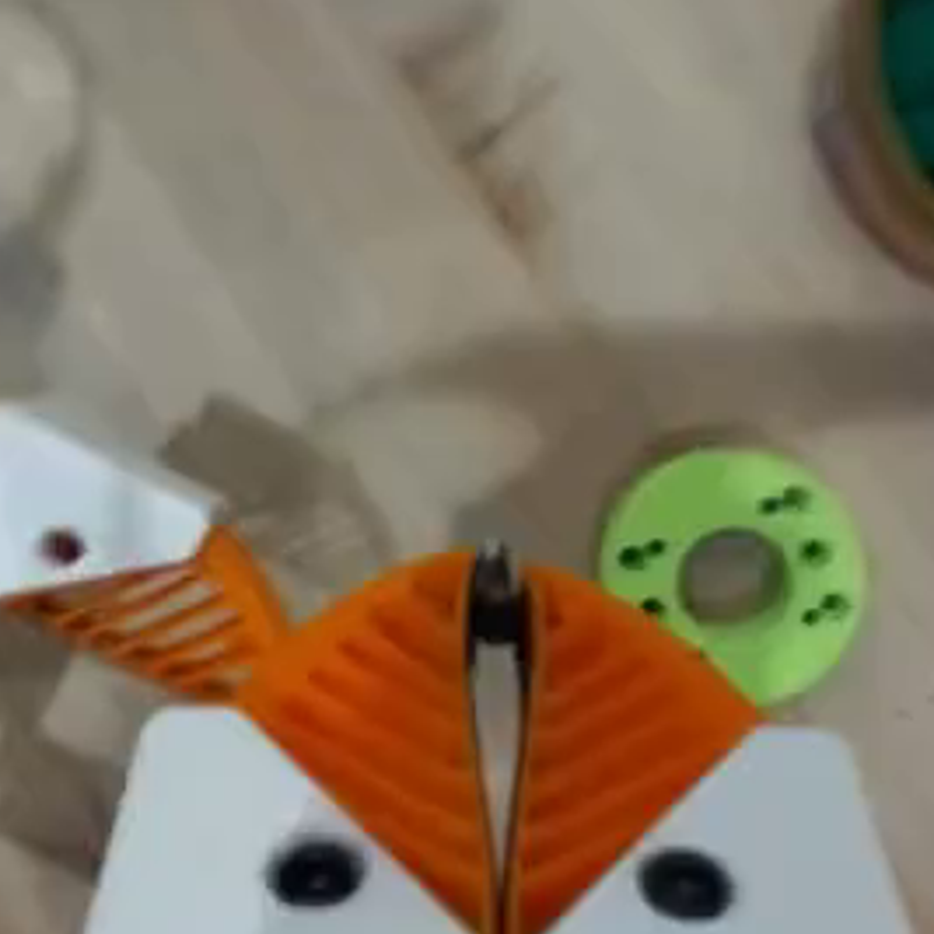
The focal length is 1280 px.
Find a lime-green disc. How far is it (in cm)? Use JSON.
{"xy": [715, 491], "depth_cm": 42.1}
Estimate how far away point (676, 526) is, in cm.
42.4
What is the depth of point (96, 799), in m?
0.47
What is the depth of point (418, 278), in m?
0.43
